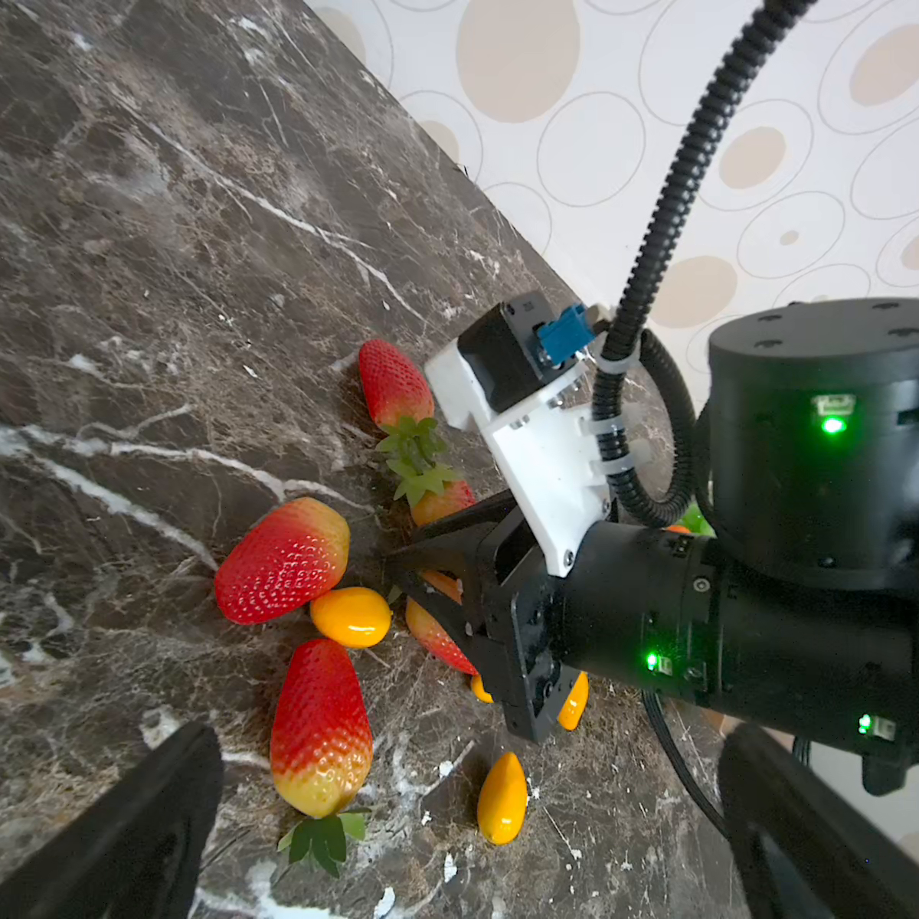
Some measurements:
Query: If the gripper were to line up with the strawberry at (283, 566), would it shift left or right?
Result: Left.
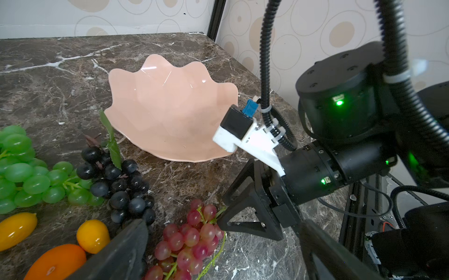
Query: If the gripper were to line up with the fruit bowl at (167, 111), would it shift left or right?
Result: Left.
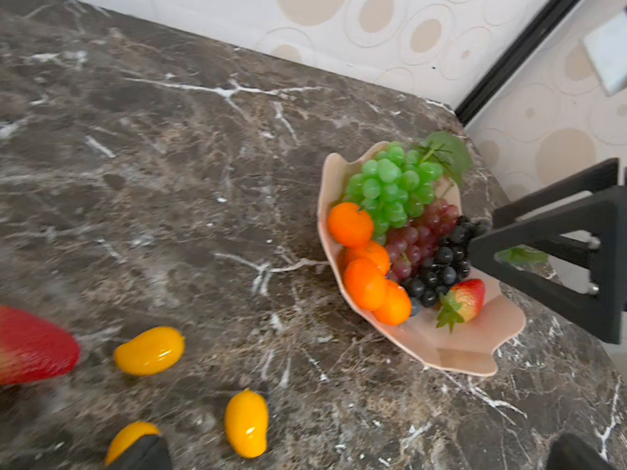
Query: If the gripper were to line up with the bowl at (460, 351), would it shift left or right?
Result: Right.
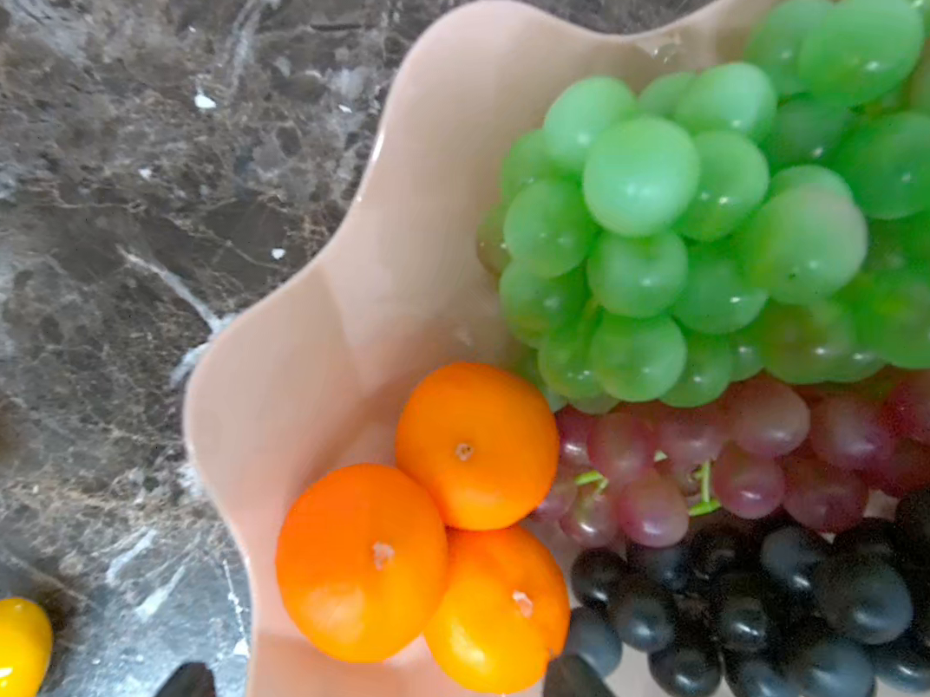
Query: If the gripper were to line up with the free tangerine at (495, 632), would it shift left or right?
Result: Right.
